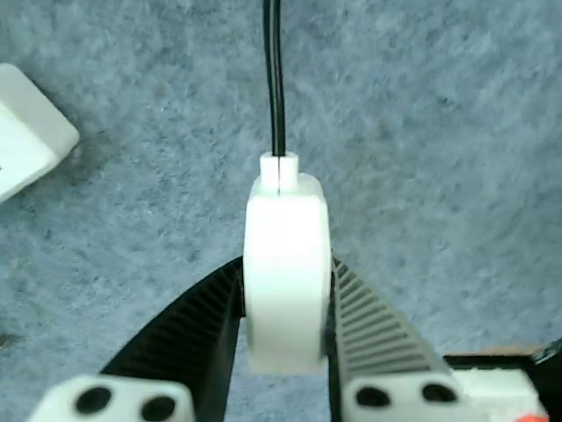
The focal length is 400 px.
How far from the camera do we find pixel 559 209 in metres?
0.173

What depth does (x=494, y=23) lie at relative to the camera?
12.5 centimetres

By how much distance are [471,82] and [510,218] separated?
6.9 cm

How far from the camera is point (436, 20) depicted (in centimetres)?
12.3

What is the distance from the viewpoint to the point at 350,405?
0.238ft

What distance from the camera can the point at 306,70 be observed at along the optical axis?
0.420ft

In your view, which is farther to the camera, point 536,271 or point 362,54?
point 536,271

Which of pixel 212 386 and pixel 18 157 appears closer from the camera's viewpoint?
pixel 212 386

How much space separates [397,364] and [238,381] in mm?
163

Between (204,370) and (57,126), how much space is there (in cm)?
8.6

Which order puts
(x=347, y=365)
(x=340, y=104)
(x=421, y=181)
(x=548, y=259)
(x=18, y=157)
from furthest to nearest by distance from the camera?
(x=548, y=259) → (x=421, y=181) → (x=340, y=104) → (x=18, y=157) → (x=347, y=365)

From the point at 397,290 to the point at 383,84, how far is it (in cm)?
10.3

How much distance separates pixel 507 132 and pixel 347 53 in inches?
2.75

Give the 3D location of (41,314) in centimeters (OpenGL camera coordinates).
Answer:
(-10.9, -4.7, -18.1)

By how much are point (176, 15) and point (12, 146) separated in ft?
0.193

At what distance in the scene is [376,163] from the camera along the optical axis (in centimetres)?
15.1

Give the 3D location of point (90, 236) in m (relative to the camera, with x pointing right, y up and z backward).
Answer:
(-0.076, -0.010, -0.158)

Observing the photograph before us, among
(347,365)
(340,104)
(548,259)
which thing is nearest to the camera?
(347,365)

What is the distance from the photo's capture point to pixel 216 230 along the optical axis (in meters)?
0.162

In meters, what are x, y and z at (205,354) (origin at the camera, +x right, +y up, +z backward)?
(-0.017, -0.032, -0.089)

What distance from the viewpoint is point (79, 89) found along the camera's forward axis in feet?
0.411

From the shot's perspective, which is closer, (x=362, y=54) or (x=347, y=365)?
(x=347, y=365)

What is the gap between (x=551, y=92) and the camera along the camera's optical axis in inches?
5.53
